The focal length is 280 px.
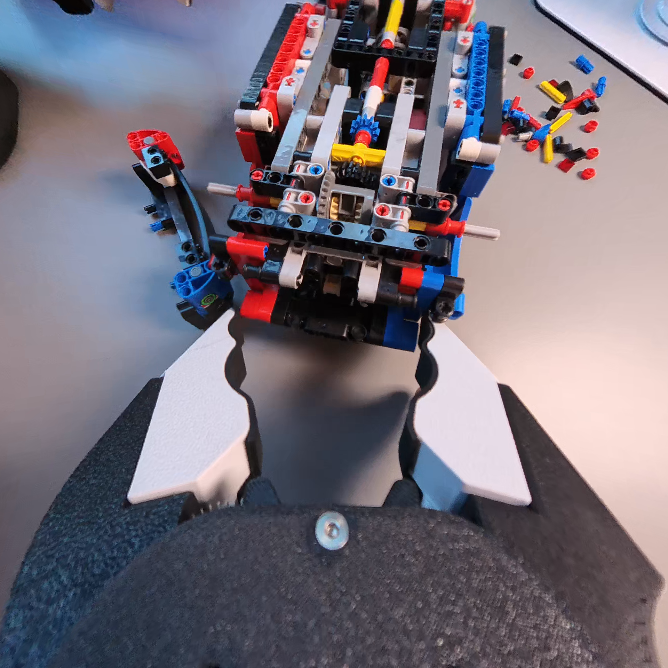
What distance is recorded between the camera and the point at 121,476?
0.061m

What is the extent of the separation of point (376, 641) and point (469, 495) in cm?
3.2

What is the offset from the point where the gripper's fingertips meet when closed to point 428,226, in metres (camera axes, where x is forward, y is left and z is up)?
(-0.031, -0.041, 0.032)

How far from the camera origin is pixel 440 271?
0.427 feet

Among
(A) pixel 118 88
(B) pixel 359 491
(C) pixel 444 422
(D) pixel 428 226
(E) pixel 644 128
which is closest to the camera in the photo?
(C) pixel 444 422

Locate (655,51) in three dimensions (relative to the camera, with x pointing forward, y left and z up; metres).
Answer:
(0.230, -0.264, 0.232)

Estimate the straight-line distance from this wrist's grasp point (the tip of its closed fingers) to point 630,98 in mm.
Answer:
298

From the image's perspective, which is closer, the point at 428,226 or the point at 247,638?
the point at 247,638

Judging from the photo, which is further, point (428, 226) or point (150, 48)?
point (150, 48)

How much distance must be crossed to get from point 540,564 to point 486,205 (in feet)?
0.684

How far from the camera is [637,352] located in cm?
16.4

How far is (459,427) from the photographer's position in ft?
0.239

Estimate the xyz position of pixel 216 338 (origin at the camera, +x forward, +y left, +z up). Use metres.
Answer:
(0.107, 0.045, -0.002)

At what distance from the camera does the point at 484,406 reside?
0.079 metres

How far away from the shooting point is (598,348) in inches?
6.53

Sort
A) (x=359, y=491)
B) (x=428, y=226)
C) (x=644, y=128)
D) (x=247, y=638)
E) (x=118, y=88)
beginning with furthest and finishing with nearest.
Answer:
(x=118, y=88)
(x=644, y=128)
(x=359, y=491)
(x=428, y=226)
(x=247, y=638)

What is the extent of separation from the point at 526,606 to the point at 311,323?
107mm

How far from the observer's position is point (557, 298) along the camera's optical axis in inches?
6.90

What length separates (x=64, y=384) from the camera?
166 millimetres

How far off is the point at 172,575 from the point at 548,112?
328mm

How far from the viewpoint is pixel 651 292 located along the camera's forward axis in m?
0.175

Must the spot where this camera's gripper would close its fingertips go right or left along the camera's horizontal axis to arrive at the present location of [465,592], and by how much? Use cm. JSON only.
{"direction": "right", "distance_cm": 2.0}

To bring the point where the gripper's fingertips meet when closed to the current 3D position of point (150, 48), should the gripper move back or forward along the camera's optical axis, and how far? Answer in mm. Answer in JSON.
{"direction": "forward", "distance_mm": 97}

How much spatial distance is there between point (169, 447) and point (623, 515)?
21.0 cm

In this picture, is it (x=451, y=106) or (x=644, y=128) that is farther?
(x=644, y=128)

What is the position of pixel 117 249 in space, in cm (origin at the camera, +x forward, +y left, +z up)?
(19.2, 14.8, 5.8)

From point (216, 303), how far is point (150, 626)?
0.445ft
